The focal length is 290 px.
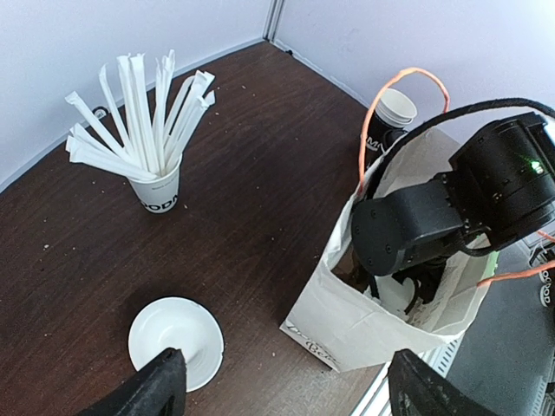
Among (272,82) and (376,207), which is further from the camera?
(272,82)

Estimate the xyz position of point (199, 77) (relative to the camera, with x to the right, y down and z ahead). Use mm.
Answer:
(-96, -156, 293)

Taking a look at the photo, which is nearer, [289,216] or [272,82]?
[289,216]

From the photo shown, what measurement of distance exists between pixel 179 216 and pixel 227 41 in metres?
0.525

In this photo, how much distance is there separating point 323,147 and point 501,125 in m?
0.440

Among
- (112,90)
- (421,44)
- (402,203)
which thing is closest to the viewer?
(402,203)

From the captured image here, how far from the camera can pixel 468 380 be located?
422 millimetres

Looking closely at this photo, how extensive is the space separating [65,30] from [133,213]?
1.136 ft

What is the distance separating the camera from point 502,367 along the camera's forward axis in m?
0.448

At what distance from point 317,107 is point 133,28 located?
1.452 ft

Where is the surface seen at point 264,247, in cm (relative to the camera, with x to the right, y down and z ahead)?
(-3.2, 4.9, 45.9)

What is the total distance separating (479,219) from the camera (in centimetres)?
18.5

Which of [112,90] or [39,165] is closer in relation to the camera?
[39,165]

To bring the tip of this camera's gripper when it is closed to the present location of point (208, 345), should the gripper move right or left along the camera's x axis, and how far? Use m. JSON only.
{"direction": "left", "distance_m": 0.099}

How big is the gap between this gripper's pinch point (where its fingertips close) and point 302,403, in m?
0.344

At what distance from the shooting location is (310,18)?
26.71 inches

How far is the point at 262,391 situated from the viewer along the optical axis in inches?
14.08

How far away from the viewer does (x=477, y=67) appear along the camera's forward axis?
495mm

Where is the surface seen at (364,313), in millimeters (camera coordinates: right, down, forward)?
(61, 74, 210)

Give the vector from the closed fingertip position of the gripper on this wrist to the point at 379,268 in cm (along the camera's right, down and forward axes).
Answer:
(6.8, -1.5, 11.0)

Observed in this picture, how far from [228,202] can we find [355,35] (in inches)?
21.49

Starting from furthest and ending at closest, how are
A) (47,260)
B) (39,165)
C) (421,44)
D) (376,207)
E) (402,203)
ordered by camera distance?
(421,44)
(39,165)
(47,260)
(376,207)
(402,203)

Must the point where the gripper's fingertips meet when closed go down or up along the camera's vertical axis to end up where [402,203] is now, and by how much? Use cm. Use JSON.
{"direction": "up", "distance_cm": 6.1}

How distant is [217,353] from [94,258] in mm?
241

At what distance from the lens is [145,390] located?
0.214ft

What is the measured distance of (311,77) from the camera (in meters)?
0.704

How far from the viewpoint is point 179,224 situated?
1.447ft
